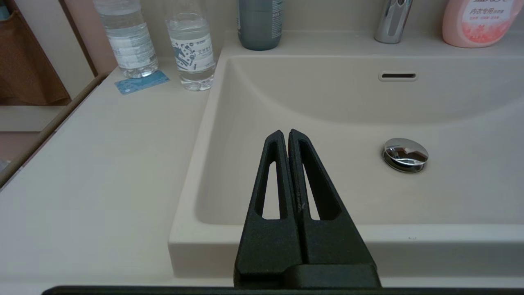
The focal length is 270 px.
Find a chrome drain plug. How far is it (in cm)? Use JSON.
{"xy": [404, 155], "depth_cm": 40.8}
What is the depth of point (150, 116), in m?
0.391
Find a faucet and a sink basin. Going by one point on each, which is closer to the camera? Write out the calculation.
Faucet: at (390, 33), depth ≈ 45.2 cm
Sink basin: at (437, 216), depth ≈ 33.9 cm
Depths: 33.9 < 45.2
Closer: sink basin
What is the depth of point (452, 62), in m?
0.428
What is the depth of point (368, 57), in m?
0.428
